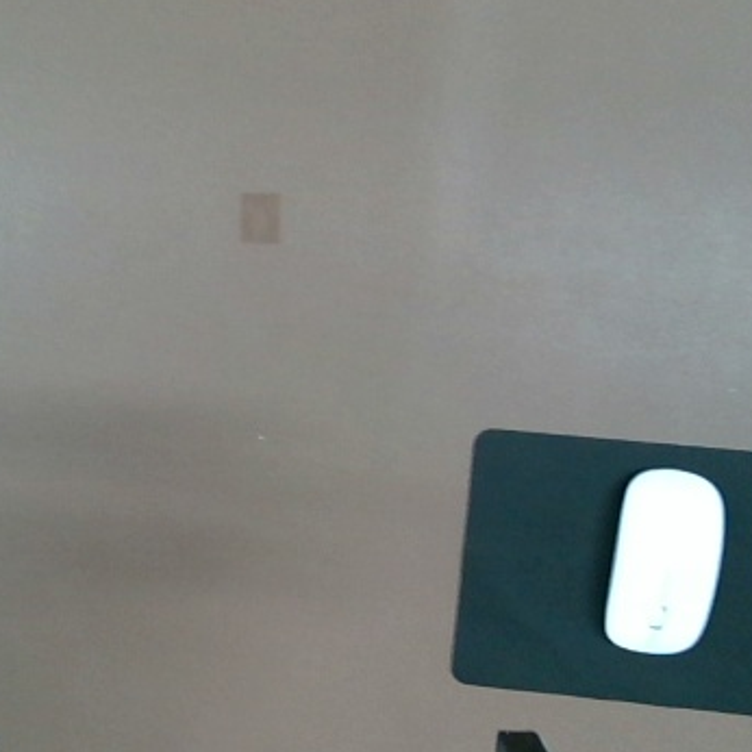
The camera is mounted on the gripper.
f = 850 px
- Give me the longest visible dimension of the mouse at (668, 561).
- Roughly 11.3 centimetres.
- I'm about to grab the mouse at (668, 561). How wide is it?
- Roughly 6.3 centimetres.
